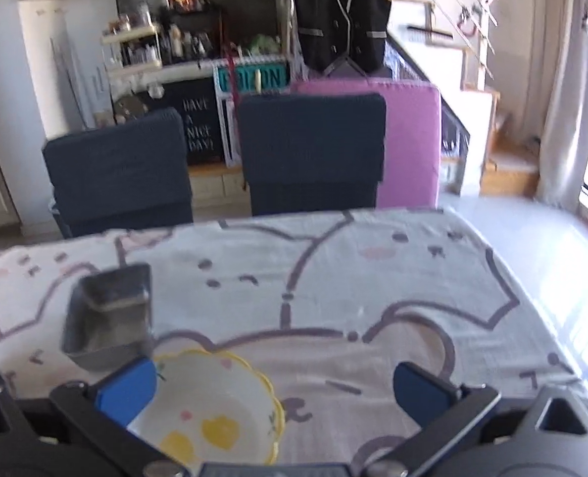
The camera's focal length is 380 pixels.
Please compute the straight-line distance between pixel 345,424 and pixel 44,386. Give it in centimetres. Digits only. 32.1
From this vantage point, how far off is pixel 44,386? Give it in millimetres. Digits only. 322
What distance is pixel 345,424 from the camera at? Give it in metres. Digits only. 0.296
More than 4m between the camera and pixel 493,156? no
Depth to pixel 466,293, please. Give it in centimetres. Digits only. 42.7
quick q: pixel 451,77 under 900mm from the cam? no
